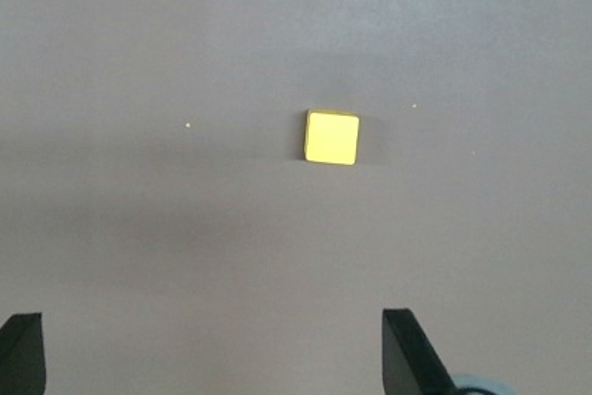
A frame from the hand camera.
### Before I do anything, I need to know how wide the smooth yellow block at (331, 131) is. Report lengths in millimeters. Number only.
52

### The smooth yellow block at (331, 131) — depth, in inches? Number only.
23.0

